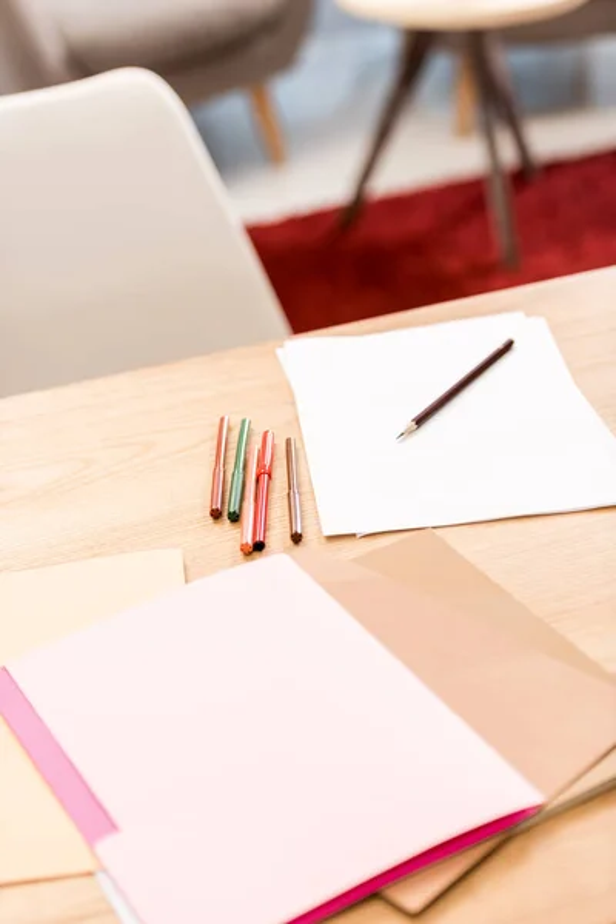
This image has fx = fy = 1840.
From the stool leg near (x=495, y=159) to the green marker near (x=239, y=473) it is 5.9 ft.
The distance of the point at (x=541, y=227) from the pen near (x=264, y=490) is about 6.5 ft.
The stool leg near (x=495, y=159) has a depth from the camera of 11.0 ft.
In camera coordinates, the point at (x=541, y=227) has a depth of 11.6 ft.
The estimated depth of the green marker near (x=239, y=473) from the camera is 5.5 ft.
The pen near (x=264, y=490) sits 5.5 ft from the camera.
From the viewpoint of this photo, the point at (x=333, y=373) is 5.9 ft away.
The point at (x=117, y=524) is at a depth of 5.5 ft.
